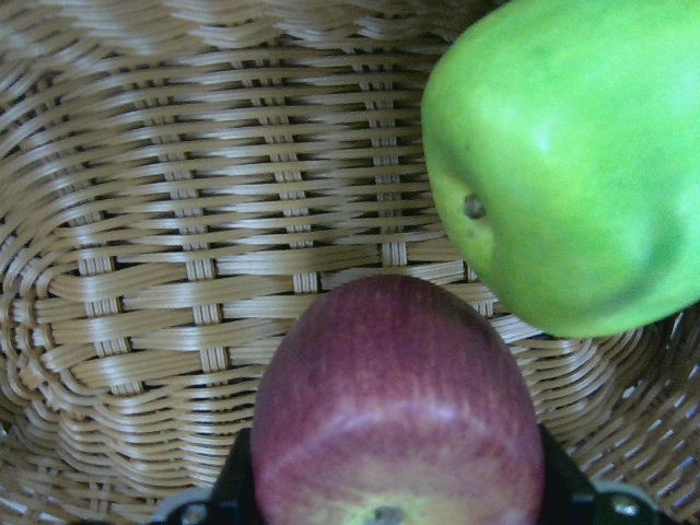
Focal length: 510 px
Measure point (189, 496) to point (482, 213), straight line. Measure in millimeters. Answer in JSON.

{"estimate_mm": 96}

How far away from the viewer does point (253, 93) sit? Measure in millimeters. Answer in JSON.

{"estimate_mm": 155}

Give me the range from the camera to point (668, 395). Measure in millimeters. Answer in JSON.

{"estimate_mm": 205}

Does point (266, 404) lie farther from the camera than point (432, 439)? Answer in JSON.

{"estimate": true}

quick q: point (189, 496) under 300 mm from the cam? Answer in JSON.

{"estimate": true}

